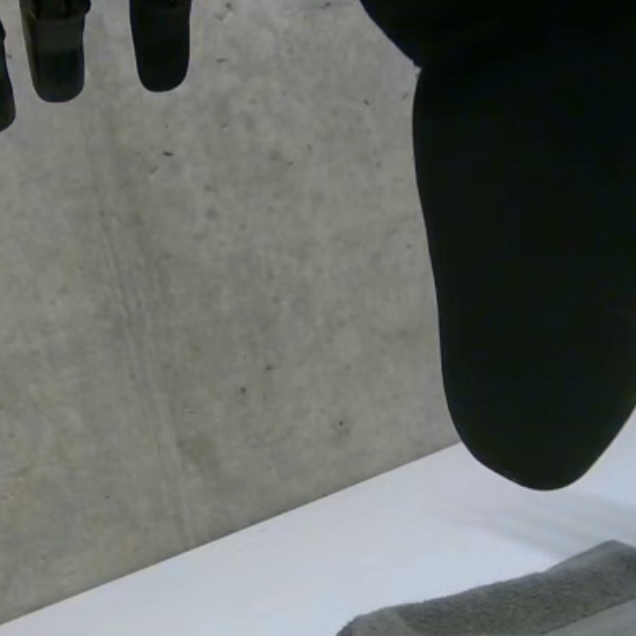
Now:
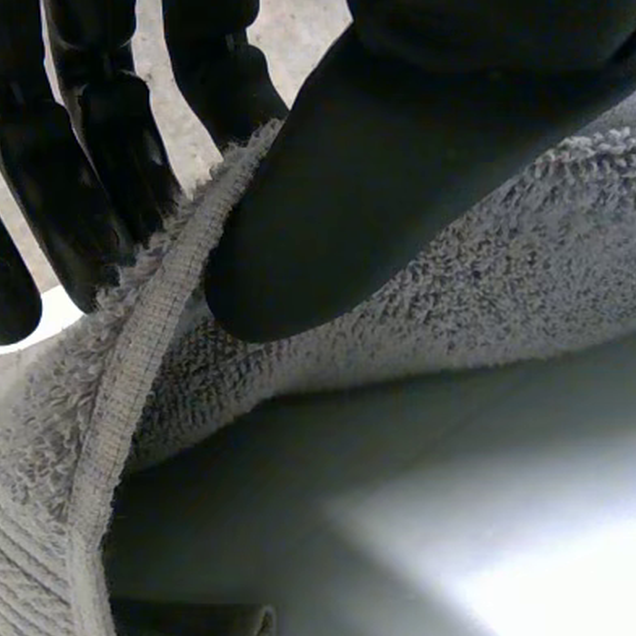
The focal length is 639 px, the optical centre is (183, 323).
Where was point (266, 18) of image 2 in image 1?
[358, 351]
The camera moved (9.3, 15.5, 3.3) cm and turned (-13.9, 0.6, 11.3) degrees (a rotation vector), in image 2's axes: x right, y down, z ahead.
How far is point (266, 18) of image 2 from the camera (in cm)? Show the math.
Same point in image 1: (358, 351)
Lens distortion: small
With the camera's turn undone = (358, 351) rotated by (13.9, -0.6, -11.3) degrees = (342, 160)
Parallax in y = 160 − 18 = 142 px
Pixels from centre = 160 − 323 = -163 px
Depth = (focal length × move down − pixels from centre × move ahead) ÷ parallax = (639 × 15.5 − (-163) × 3.3) ÷ 142 = (9904.5 − (-537.9)) ÷ 142 = 10442.4 ÷ 142 = 73.5 cm
